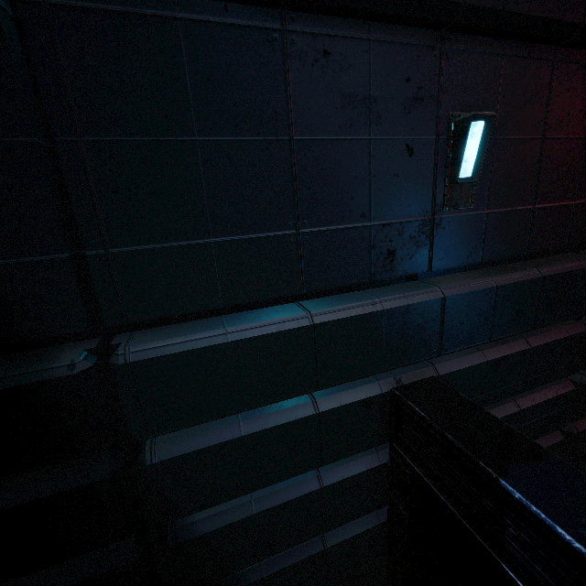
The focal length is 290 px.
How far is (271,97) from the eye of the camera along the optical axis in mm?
2277

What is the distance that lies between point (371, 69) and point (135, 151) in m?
2.03

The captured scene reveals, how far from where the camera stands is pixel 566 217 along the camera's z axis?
3736 mm

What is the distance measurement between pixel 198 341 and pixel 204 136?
1571 mm

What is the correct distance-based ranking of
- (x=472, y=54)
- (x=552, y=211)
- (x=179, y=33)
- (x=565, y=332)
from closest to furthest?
1. (x=179, y=33)
2. (x=472, y=54)
3. (x=552, y=211)
4. (x=565, y=332)

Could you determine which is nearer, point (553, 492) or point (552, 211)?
point (553, 492)

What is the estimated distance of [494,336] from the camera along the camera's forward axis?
138 inches

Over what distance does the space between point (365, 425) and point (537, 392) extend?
2960 mm

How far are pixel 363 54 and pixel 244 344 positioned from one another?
2607mm

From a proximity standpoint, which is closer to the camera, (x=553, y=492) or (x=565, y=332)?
(x=553, y=492)

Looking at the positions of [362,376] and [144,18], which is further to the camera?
[362,376]

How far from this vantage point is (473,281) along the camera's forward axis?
328 cm

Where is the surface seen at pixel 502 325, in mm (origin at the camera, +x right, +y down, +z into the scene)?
(2501, 388, 3502)

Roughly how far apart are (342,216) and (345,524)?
3.64 m

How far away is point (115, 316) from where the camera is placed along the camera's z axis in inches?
90.0

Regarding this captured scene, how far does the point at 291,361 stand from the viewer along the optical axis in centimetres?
266

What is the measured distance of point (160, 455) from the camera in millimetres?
2490

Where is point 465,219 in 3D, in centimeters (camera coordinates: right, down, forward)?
(189, -81, 320)

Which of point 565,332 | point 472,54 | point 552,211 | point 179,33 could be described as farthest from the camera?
point 565,332

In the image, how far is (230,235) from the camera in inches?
95.5

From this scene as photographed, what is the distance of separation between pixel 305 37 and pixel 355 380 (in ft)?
10.0

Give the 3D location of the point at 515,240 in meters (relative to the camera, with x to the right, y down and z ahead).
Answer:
(2.68, -0.63, 3.53)

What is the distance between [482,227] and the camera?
331cm
